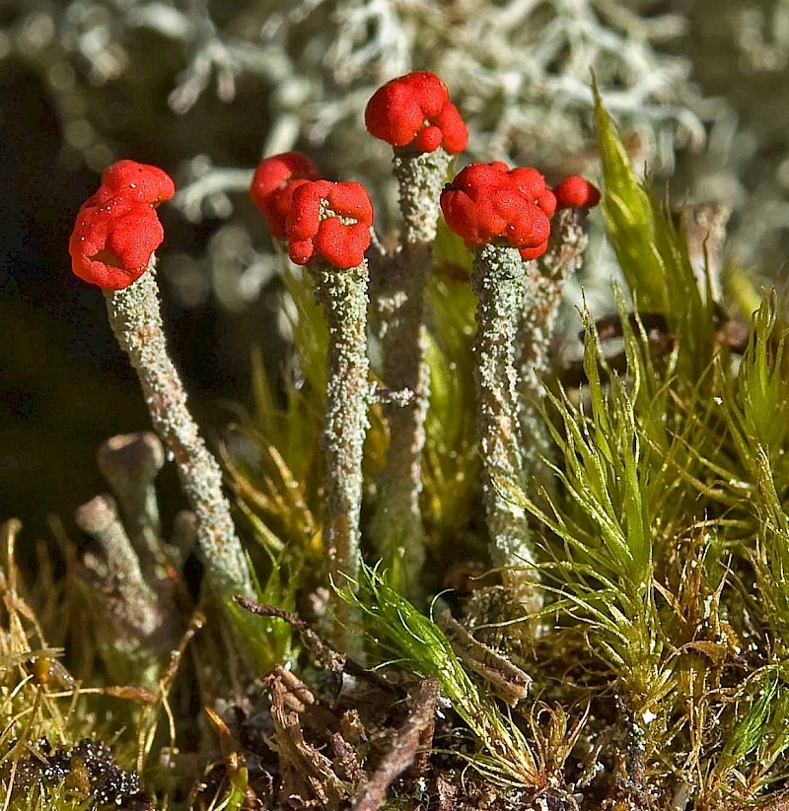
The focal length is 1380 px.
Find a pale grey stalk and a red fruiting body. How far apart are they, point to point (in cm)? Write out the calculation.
Pale grey stalk: pixel (407, 370), depth ~ 6.3 cm
Red fruiting body: pixel (119, 225), depth ~ 5.4 cm
Difference across the image ~ 1.3 cm
Depth difference = 6.3 - 5.4 = 0.9 cm
Straight-line distance = sqrt(difference across the image**2 + depth difference**2) = sqrt(1.3**2 + 0.9**2) = 1.6 cm
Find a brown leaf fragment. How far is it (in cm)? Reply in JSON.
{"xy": [486, 662], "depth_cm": 5.8}
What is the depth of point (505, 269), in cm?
5.7
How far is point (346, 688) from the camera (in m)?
0.060
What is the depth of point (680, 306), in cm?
6.9
